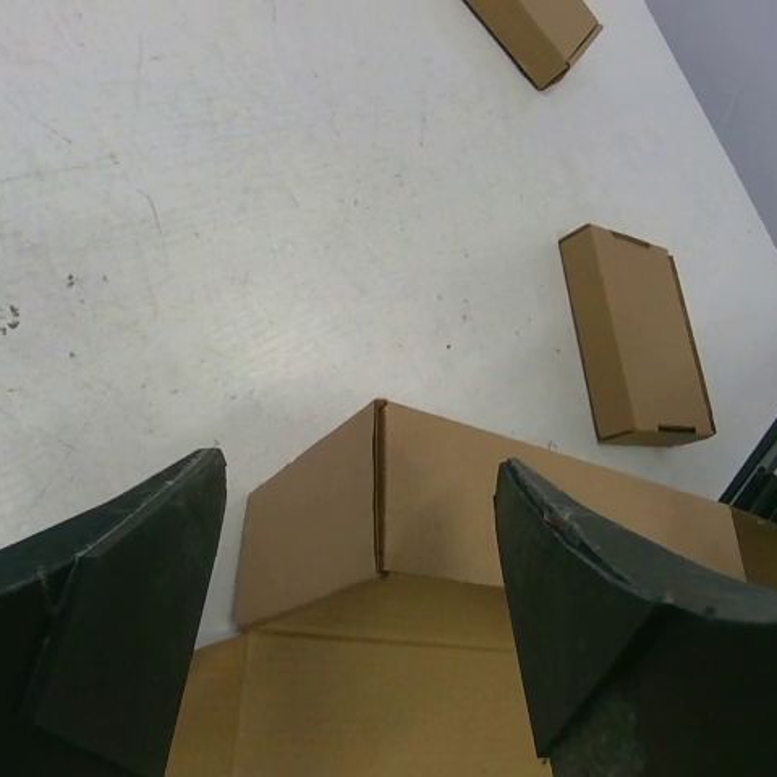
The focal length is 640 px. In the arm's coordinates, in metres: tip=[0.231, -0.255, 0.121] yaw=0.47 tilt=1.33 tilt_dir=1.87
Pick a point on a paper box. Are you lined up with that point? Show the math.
Paper box: pixel (546, 33)
Going straight down, the gripper lands at: (204, 533)
Gap right in the image ≈ 0.174 m
Gap up in the image ≈ 0.339 m
Image right, in the arm's axes = (cos(yaw), sin(yaw)) = (cos(0.47), sin(0.47)) = (0.892, 0.453)
Image up, in the arm's axes = (-sin(yaw), cos(yaw)) = (-0.453, 0.892)
Move = gap right × image right + gap up × image up = 0.174 × (0.892, 0.453) + 0.339 × (-0.453, 0.892) = (0.002, 0.381) m
New position = tip + move = (0.231, -0.255) + (0.002, 0.381) = (0.233, 0.126) m
Distance to move = √(0.002² + 0.381²) = 0.381 m
Lined up (within 0.02 m)? 0.381 ≥ 0.02, so no
